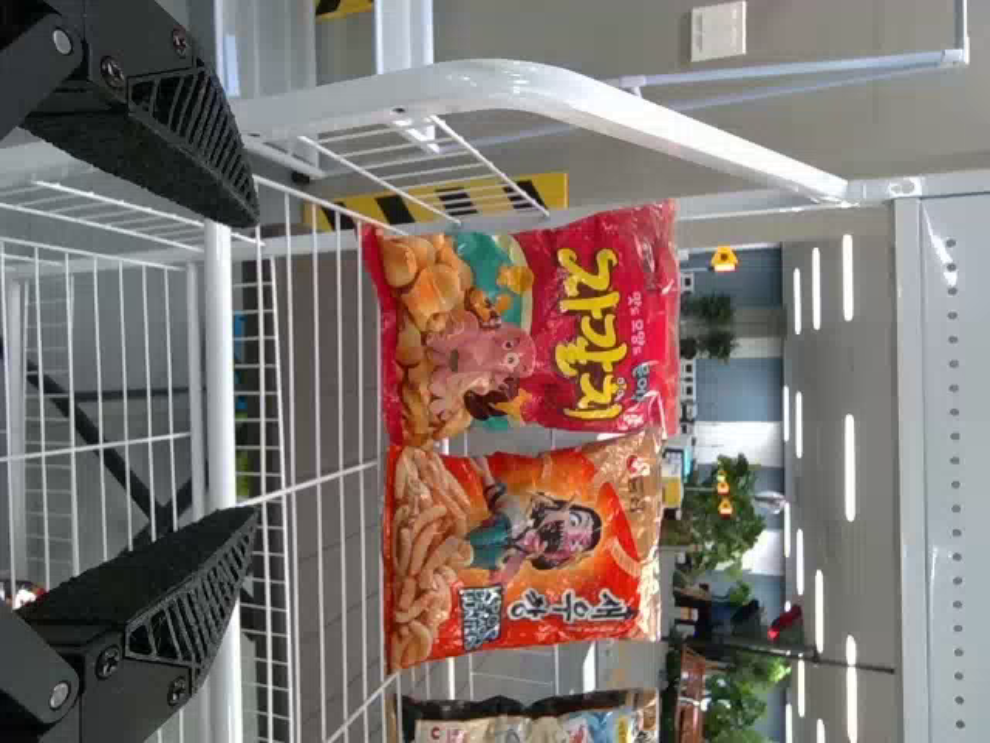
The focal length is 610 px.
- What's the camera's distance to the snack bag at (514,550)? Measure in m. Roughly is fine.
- 0.42 meters.
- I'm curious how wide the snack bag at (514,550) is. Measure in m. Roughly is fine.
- 0.20 meters.
